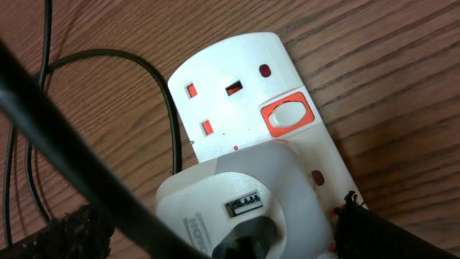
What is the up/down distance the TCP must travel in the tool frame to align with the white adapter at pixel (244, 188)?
Offset is 2cm up.

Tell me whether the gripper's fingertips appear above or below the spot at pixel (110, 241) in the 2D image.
In the 2D image, the gripper's fingertips are above the spot at pixel (110, 241).

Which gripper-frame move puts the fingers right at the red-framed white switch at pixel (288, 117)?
3cm right, 3cm up and 3cm forward in the hand's frame.

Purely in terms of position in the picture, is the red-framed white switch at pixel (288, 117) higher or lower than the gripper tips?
The red-framed white switch at pixel (288, 117) is higher in the picture.

